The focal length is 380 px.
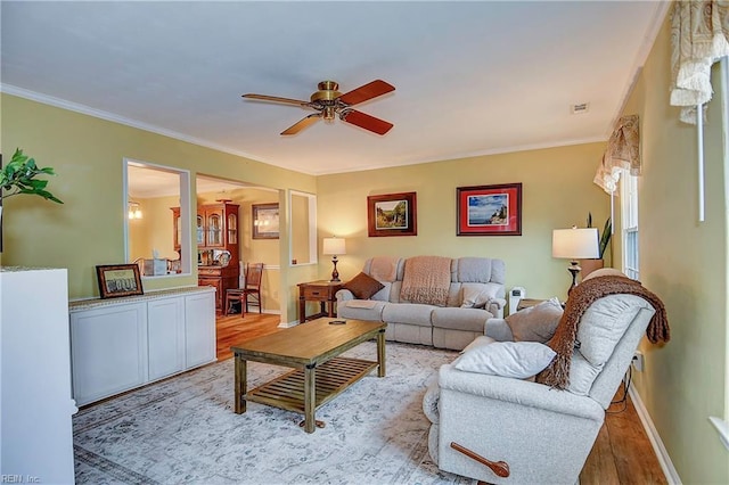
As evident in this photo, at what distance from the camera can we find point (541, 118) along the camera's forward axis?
375cm

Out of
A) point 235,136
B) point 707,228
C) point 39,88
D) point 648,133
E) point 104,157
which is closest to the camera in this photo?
point 707,228

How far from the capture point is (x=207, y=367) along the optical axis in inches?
156

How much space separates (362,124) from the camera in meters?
2.95

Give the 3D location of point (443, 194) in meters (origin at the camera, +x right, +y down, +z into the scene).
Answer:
(1.13, -0.69, 5.37)

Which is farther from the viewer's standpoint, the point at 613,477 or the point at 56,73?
the point at 56,73

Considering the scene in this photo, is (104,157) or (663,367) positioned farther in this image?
(104,157)

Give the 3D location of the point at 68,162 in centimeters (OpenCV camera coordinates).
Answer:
(-250, -68, 317)

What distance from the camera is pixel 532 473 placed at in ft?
5.88

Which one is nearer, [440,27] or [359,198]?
[440,27]

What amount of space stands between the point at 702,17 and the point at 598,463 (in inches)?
87.6

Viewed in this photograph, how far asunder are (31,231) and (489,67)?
3663 mm

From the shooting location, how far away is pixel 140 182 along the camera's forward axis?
22.2ft

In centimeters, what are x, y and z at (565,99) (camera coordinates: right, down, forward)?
(175, -124, 326)

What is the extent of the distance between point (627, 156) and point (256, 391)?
328 cm

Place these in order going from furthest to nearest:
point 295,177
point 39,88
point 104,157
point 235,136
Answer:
point 295,177 > point 235,136 > point 104,157 > point 39,88

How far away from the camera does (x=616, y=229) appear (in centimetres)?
396

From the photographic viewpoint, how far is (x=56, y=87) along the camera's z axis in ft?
9.36

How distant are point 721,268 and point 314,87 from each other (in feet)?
8.65

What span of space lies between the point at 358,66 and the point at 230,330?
4.41 meters

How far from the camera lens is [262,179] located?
5.22m

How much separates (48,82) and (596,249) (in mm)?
4711

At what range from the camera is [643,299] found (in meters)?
1.66
